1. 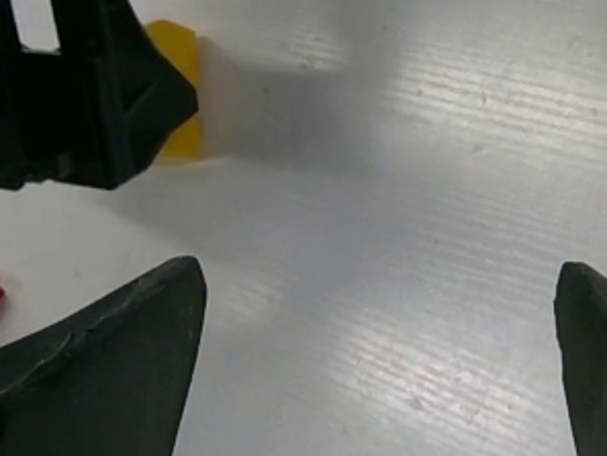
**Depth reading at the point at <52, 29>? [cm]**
44.7 centimeters

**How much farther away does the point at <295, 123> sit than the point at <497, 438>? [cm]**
5.2 centimeters

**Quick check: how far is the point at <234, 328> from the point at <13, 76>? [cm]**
15.6 centimeters

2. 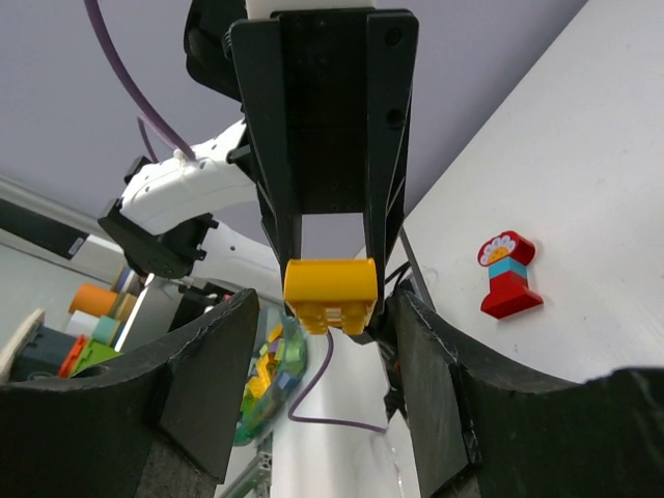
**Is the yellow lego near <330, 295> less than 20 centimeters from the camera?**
yep

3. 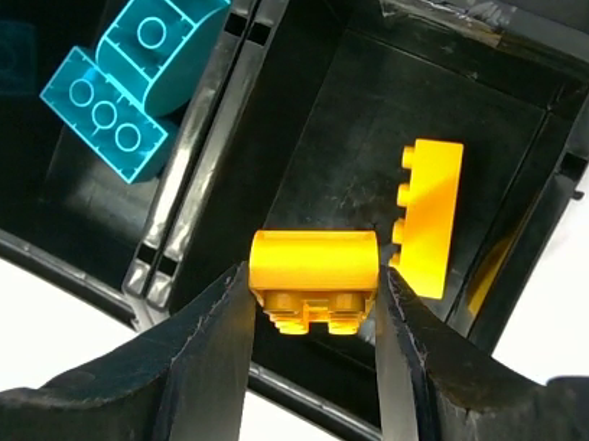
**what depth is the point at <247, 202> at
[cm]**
24.2 centimeters

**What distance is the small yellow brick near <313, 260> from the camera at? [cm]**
13.8 centimeters

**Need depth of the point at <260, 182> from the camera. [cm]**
24.5 centimeters

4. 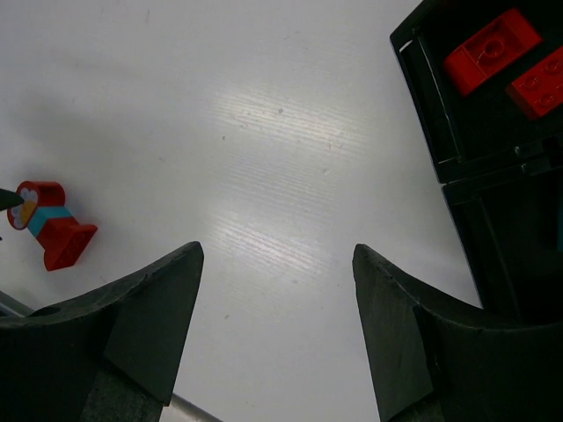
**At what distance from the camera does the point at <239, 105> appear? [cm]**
33.1 centimeters

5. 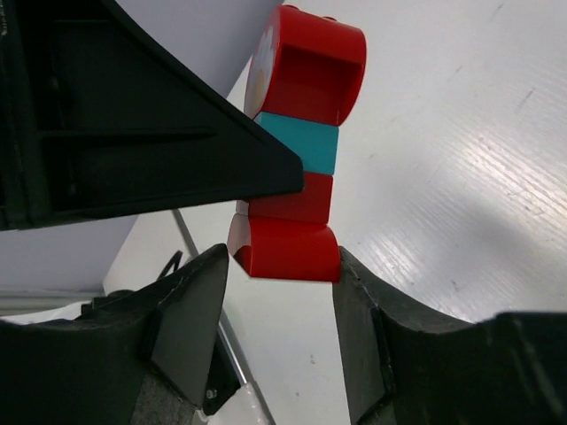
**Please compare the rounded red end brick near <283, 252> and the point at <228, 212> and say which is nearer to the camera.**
the rounded red end brick near <283, 252>

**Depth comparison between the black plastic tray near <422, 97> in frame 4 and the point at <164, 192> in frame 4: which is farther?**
the point at <164, 192> in frame 4

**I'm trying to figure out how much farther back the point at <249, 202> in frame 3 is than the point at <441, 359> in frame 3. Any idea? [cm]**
15.8 centimeters

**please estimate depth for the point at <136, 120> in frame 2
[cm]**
68.6 centimeters

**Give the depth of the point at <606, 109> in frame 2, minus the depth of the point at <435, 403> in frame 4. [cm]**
42.3 centimeters

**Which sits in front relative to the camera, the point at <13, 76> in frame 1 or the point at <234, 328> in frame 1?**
the point at <13, 76> in frame 1

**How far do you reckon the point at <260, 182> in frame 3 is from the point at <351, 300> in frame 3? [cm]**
11.3 centimeters

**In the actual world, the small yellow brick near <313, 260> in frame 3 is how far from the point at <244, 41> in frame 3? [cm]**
9.3 centimeters

